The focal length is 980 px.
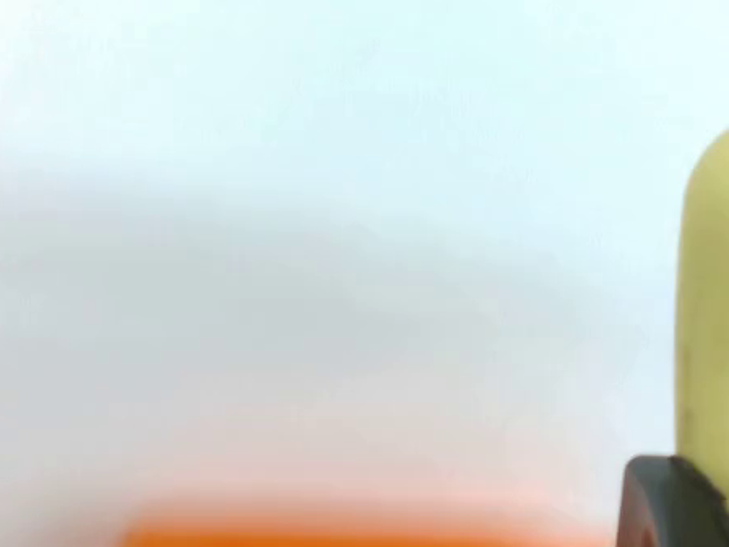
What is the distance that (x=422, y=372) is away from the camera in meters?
0.355

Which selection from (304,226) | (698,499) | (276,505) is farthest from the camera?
(276,505)

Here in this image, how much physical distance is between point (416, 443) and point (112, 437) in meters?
0.113

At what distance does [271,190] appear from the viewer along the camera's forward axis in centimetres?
31.4

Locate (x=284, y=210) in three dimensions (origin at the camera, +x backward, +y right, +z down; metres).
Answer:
(-0.316, -0.026, -0.020)

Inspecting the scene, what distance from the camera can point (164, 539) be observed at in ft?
1.139

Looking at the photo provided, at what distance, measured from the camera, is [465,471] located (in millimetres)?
391

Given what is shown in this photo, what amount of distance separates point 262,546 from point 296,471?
0.096 feet

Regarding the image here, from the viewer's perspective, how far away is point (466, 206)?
33.2 cm

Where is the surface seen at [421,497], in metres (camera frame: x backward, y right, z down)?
(-0.393, 0.023, 0.090)

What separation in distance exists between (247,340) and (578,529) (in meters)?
0.190

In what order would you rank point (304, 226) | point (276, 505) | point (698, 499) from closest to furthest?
point (698, 499) < point (304, 226) < point (276, 505)

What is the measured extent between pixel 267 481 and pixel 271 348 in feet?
0.201

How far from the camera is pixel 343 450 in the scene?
36.6 cm

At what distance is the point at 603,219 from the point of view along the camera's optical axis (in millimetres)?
350

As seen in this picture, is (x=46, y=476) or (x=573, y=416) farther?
(x=573, y=416)

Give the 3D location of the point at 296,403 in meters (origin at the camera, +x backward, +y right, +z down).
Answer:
(-0.348, -0.024, 0.046)

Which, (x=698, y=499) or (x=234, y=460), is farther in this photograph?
(x=234, y=460)

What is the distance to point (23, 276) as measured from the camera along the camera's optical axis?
30.1 centimetres

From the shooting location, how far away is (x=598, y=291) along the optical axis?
36.0 centimetres

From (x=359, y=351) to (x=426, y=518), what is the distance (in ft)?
0.321

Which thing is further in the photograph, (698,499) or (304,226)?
(304,226)

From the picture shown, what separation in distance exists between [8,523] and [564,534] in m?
0.228
